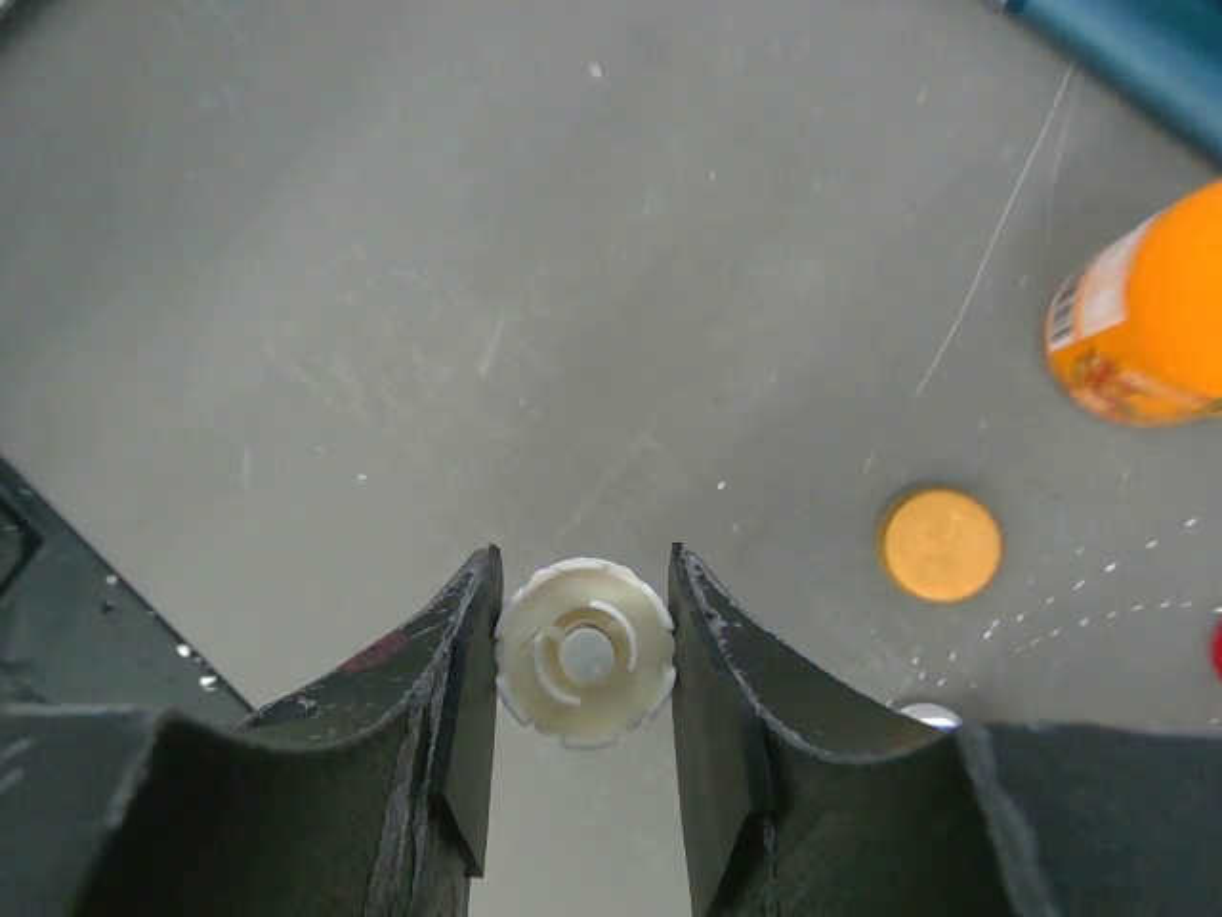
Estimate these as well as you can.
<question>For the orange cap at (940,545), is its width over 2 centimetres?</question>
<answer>Yes</answer>
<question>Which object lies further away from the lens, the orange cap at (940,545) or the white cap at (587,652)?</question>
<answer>Ranking the orange cap at (940,545) and the white cap at (587,652) by depth, the farther comes out as the orange cap.</answer>
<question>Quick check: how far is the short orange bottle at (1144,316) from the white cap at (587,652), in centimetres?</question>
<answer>As the crow flies, the short orange bottle at (1144,316) to the white cap at (587,652) is 18.5 centimetres.</answer>
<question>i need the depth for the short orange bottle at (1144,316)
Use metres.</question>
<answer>The short orange bottle at (1144,316) has a depth from the camera of 0.203 metres.</answer>
